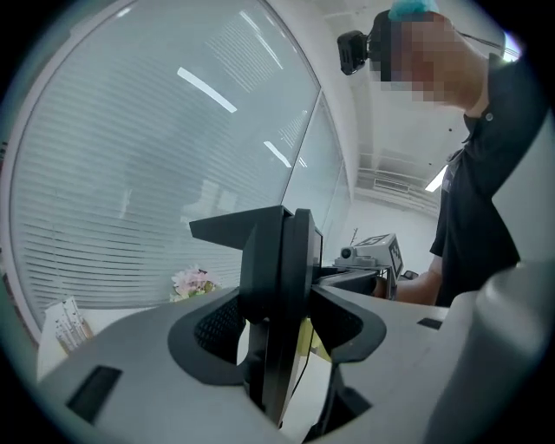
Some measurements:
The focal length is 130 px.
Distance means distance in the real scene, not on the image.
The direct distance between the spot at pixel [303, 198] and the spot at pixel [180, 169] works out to 910 mm.
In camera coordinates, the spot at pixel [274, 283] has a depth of 90 mm.
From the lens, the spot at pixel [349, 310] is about 64 mm away.
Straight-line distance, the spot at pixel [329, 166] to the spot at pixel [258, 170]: 1098 mm.
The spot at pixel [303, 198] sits 1084 mm from the camera.
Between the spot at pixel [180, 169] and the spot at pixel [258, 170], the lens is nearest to the spot at pixel [180, 169].
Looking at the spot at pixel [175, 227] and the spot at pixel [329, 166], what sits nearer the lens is the spot at pixel [175, 227].
